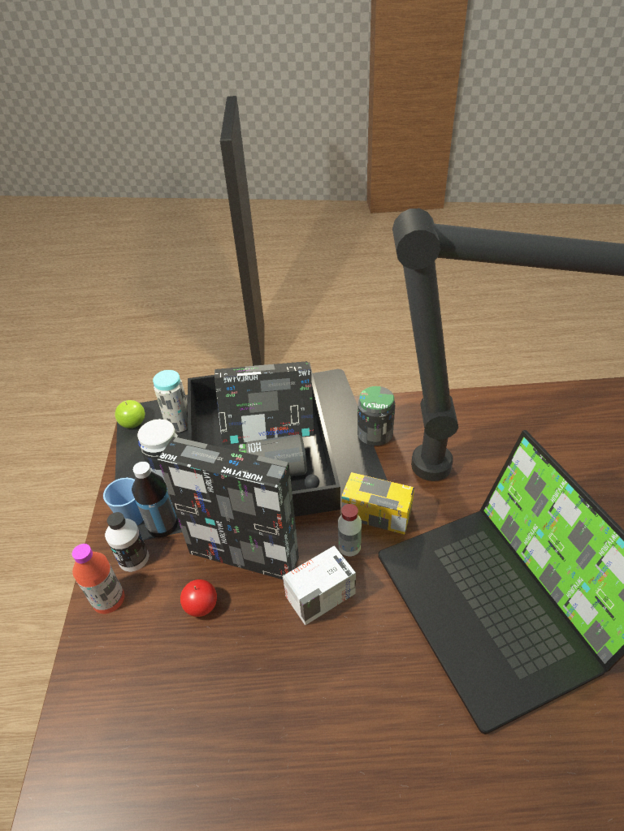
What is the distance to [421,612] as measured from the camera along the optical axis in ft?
3.398

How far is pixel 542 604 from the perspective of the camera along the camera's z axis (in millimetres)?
1036

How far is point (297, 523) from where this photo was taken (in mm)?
1198

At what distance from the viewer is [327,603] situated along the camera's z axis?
103.6 cm

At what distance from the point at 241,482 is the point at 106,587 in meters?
0.331

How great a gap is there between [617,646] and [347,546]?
18.46 inches

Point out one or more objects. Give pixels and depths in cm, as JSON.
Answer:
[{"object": "bottle", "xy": [349, 531], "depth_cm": 107.9}]

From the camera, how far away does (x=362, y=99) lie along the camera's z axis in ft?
11.593

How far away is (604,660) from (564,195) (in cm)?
355.1

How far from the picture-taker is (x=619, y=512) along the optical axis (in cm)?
118.2

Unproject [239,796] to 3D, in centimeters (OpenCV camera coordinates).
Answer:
(-10.6, 55.7, 85.7)

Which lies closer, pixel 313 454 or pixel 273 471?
pixel 273 471

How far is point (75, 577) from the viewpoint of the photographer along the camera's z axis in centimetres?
99.9

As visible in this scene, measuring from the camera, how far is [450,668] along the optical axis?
964mm

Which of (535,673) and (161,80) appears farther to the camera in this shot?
(161,80)

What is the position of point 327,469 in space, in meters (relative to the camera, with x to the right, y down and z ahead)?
(0.033, 0.119, 1.292)

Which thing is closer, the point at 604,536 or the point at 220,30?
the point at 604,536

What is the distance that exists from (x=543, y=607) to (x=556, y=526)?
15.0 cm
